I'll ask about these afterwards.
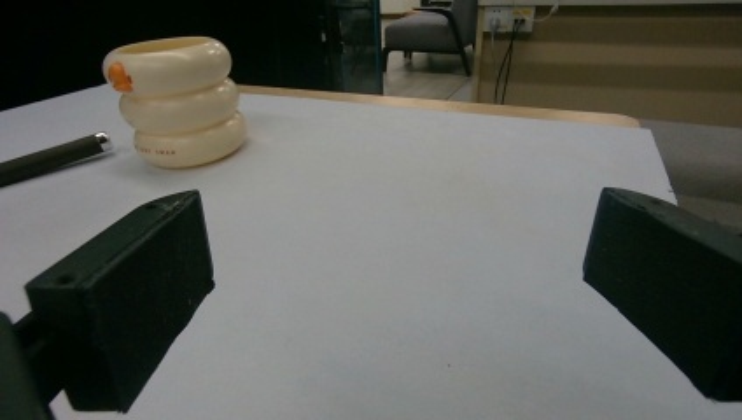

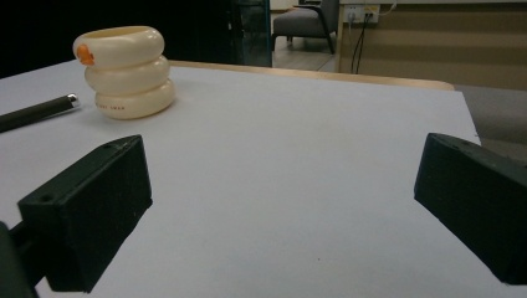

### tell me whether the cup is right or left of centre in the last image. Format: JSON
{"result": "left"}

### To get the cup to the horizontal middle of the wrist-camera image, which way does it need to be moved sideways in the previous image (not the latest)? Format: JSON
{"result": "right"}

